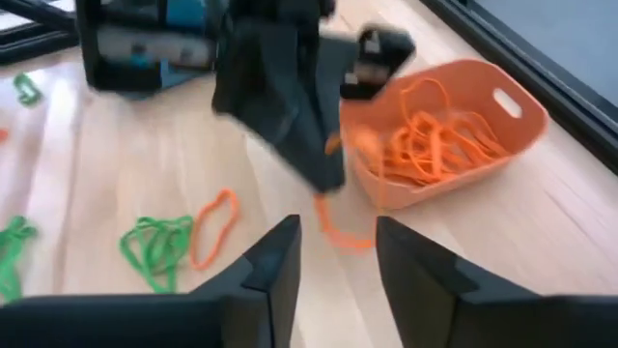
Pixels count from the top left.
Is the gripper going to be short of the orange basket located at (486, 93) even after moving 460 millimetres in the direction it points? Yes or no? no
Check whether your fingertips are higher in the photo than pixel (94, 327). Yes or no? yes
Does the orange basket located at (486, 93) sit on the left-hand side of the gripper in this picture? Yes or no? no
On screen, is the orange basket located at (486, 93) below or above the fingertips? above
